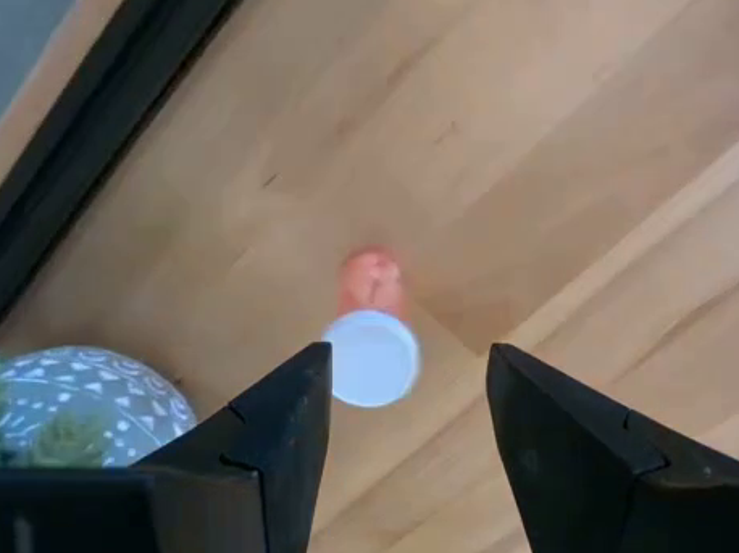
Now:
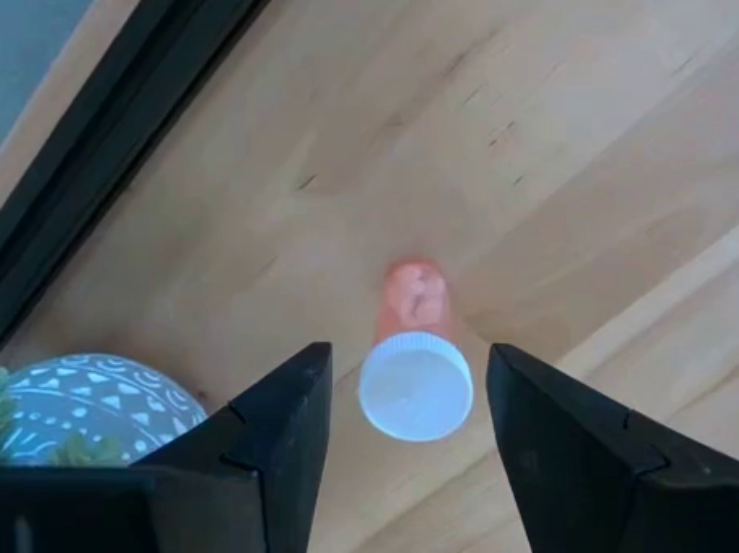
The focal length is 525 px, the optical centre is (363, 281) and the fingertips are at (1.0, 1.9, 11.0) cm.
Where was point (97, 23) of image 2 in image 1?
[75, 31]
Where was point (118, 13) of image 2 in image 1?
[95, 23]
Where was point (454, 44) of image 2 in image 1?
[399, 53]
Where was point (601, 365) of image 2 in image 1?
[547, 338]
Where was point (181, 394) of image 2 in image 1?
[159, 380]
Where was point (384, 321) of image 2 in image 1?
[345, 305]
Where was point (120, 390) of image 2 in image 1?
[101, 378]
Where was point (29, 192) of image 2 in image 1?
[12, 194]
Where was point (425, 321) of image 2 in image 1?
[382, 304]
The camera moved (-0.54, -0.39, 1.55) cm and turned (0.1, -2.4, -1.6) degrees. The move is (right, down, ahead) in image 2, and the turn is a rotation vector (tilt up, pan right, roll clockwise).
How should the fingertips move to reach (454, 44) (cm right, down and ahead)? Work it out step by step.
Match in image 1: (399, 53)
Lens distortion: small
With the camera's turn undone = (399, 53) rotated by (-0.1, 2.4, 1.6) degrees = (428, 55)
Parallax in x = 428 − 454 = -26 px
Pixels from centre = 428 − 363 = 65 px
Depth = (focal length × move right − pixels from centre × move ahead) / parallax = (525 × (-0.54) − 65 × 1.55) / (-26) = (-283.5 − 100.75) / (-26) = -384.25 / (-26) = 14.8 cm
Right of the camera = (x − centre x) × depth / focal length = (454 − 363) × 14.8 / 525 = 2.6 cm
Down from the camera = (y − centre y) × depth / focal length = (44 − 281) × 14.8 / 525 = -6.7 cm
From the fingertips = (right, down, depth) − fingertips = (2.6, -6.7, 14.8) − (1.0, 1.9, 11.0) = (1.6, -8.6, 3.8) cm
Between the fingers? no
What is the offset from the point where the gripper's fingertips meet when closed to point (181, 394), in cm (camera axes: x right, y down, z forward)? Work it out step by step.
Match in image 1: (159, 380)
Lens distortion: small
With the camera's turn undone = (159, 380) rotated by (-0.1, 2.4, 1.6) degrees = (181, 374)
Parallax in y = 374 − 394 = -20 px
Pixels from centre = 374 − 281 = 93 px
Depth = (focal length × move down − pixels from centre × move ahead) / parallax = (525 × (-0.39) − 93 × 1.55) / (-20) = (-204.75 − 144.15) / (-20) = -348.9 / (-20) = 17.4 cm
Right of the camera = (x − centre x) × depth / focal length = (181 − 363) × 17.4 / 525 = -6.0 cm
Down from the camera = (y − centre y) × depth / focal length = (394 − 281) × 17.4 / 525 = 3.7 cm
From the fingertips = (right, down, depth) − fingertips = (-6.0, 3.7, 17.4) − (1.0, 1.9, 11.0) = (-7.0, 1.8, 6.4) cm
Between the fingers? no
